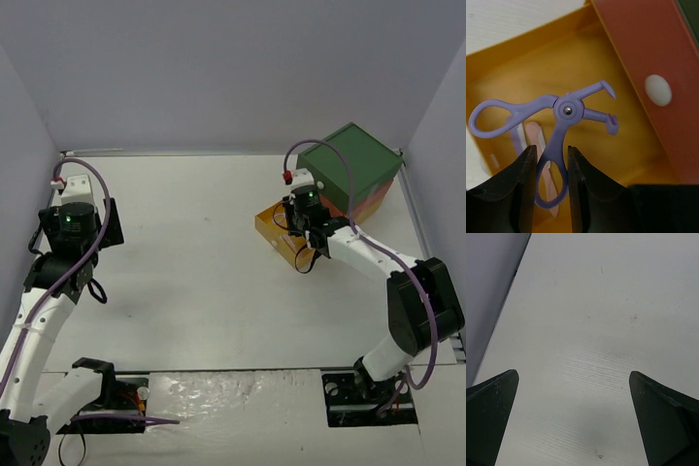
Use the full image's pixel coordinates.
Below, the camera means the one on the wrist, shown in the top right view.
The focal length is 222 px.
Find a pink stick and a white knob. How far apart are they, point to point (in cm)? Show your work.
Pink stick: at (538, 140), depth ≈ 24.2 cm
White knob: at (657, 90), depth ≈ 15.2 cm
Gap across the image ≈ 9.8 cm
Depth gap = 24.2 - 15.2 = 9.0 cm
Straight-line distance = sqrt(gap across the image^2 + depth gap^2) = sqrt(9.8^2 + 9.0^2) = 13.3 cm
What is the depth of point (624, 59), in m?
0.176
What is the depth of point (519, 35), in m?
0.191
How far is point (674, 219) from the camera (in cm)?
3.0
